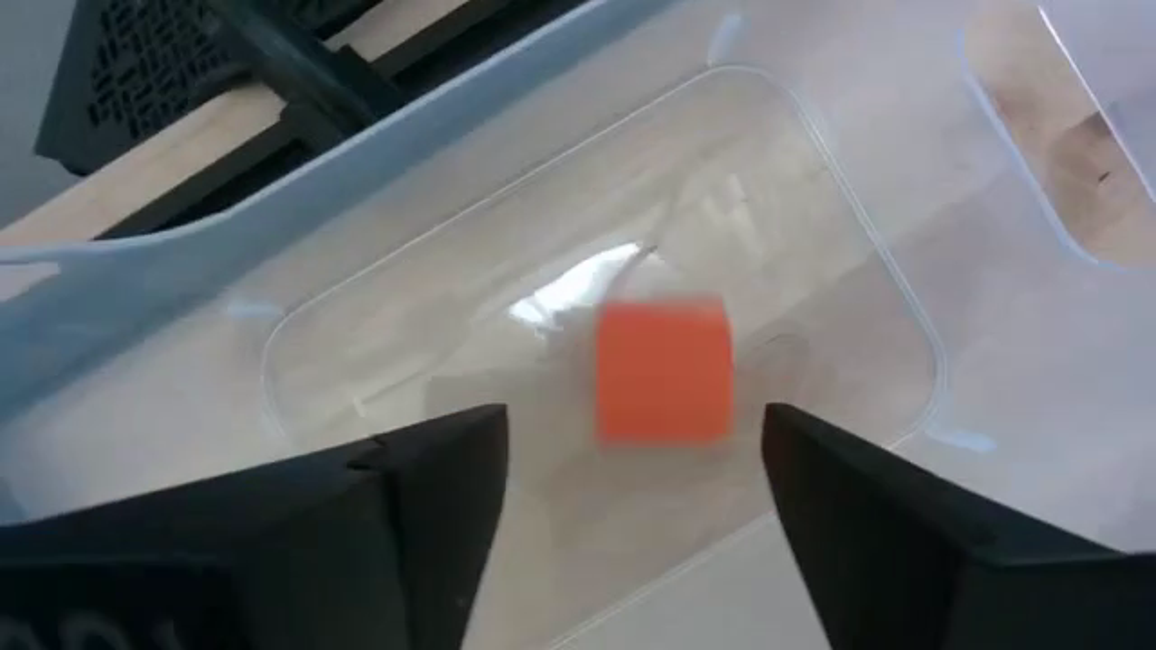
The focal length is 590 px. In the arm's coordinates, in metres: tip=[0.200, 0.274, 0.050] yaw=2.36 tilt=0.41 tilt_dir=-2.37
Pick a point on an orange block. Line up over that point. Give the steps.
Orange block: at (663, 369)
Where the gripper would land: (622, 414)
Error right in the picture ≈ 0.011 m
Error up in the picture ≈ 0.012 m
Picture right, in the arm's axes = (cos(yaw), sin(yaw)) = (cos(2.36), sin(2.36)) = (-0.710, 0.704)
Picture up, in the arm's axes = (-sin(yaw), cos(yaw)) = (-0.704, -0.710)
Move = error right × picture right + error up × picture up = 0.011 × (-0.710, 0.704) + 0.012 × (-0.704, -0.710) = (-0.016, -0.001) m
Goal = tip + move = (0.200, 0.274) + (-0.016, -0.001) = (0.184, 0.273) m
Distance to move = √((-0.016)² + (-0.001)²) = 0.016 m
Lined up already (within 0.02 m)? 0.016 < 0.02, so yes
